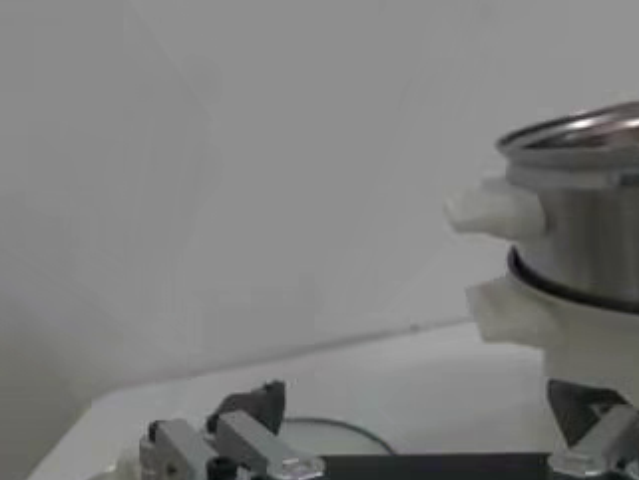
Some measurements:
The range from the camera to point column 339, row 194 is 70.2cm.
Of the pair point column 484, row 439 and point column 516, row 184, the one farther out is point column 484, row 439.
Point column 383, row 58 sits 66.7cm from the camera.
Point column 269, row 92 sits 68.0cm from the camera.
